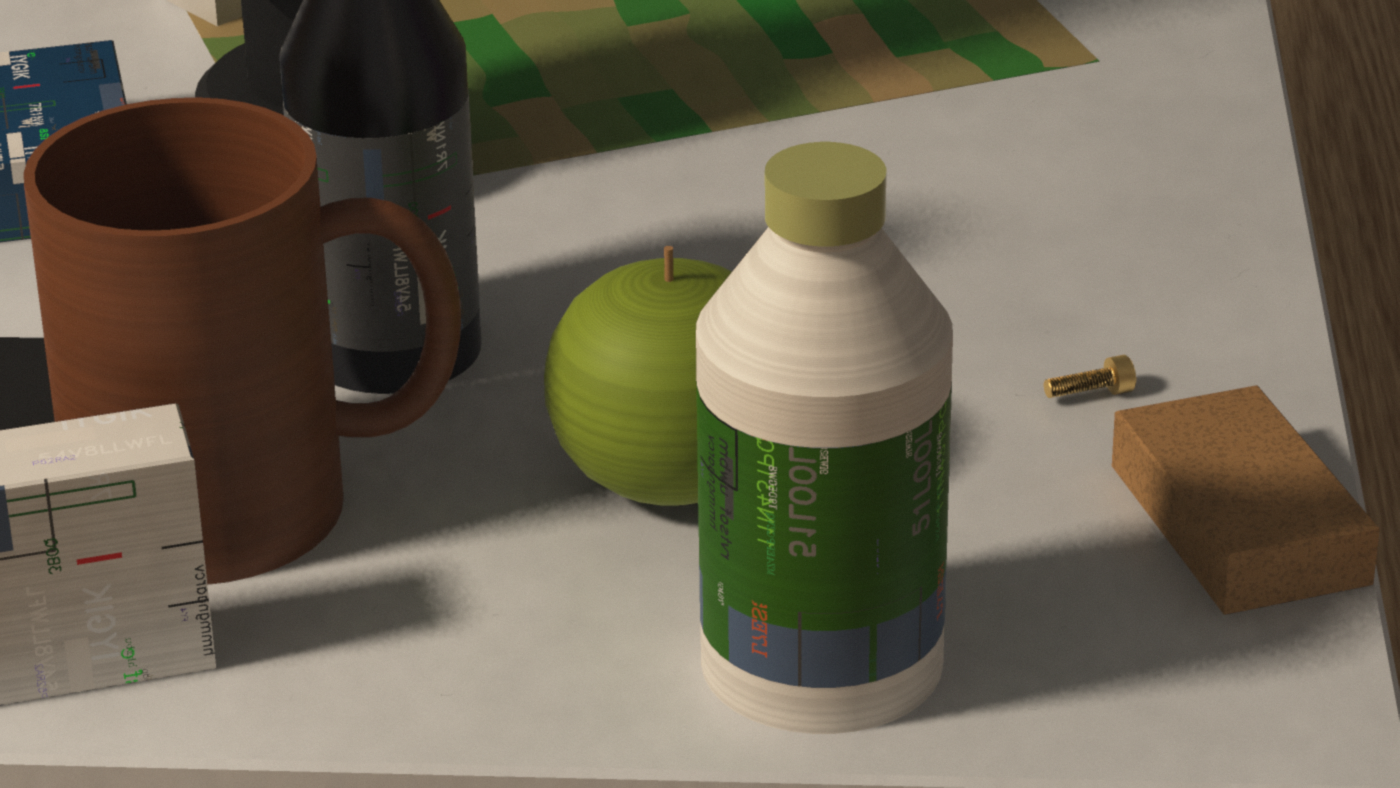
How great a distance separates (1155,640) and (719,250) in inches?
9.61

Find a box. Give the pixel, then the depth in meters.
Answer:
[1244, 499], 0.972 meters

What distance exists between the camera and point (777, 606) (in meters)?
0.900

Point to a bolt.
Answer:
(1107, 376)

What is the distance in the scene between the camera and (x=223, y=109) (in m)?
0.983

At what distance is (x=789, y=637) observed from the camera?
0.903 m

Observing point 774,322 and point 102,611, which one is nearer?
point 774,322

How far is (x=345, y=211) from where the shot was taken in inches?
37.88

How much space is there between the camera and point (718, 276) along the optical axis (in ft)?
3.251

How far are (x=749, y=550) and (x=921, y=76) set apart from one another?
1.239ft

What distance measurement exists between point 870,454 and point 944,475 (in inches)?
1.35

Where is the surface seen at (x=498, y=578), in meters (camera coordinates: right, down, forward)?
(-0.056, 0.051, 0.980)

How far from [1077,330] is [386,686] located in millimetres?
269

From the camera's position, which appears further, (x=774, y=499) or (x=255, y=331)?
(x=255, y=331)

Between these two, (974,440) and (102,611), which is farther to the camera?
(974,440)

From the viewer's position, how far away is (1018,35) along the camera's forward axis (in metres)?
1.261

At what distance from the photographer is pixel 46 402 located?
3.430 ft

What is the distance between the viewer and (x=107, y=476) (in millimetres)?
905

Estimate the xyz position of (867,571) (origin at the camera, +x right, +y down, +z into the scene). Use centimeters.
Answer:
(4.2, 4.5, 89.3)
